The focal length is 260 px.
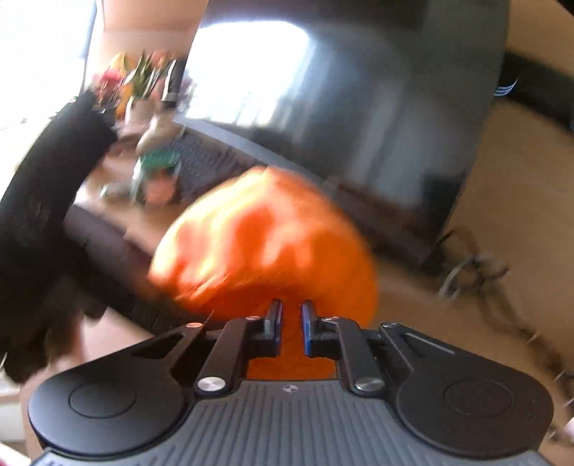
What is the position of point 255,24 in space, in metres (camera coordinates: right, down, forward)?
(-0.057, -0.358, 0.335)

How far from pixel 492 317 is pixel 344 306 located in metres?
0.278

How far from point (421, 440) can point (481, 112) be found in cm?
21.5

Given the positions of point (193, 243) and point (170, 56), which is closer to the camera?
point (193, 243)

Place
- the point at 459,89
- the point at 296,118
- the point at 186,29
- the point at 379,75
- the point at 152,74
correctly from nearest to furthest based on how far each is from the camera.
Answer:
the point at 459,89
the point at 379,75
the point at 296,118
the point at 152,74
the point at 186,29

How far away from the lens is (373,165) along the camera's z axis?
234 millimetres

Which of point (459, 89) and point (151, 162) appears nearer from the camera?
point (459, 89)

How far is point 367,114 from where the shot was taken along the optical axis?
229mm

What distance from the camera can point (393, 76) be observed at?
0.200 meters

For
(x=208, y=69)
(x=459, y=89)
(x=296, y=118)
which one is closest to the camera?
(x=459, y=89)

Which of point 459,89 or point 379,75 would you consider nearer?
point 459,89

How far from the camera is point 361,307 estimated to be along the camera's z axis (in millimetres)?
183

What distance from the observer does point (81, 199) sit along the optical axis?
35.8cm

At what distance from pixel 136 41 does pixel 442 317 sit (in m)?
1.819

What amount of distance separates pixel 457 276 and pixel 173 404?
0.364 meters

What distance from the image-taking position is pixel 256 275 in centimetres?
15.7

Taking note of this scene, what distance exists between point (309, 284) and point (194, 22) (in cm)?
158.2

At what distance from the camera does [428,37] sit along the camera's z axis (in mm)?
163

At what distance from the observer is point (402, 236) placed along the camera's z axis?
0.220 meters

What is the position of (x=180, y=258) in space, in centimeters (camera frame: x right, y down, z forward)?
(-7.2, 1.2, 16.6)

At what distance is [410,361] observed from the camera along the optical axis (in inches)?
2.47

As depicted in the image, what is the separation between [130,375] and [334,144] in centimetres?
26.6

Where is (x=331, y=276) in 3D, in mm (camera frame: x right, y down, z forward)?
(26, 23, 168)
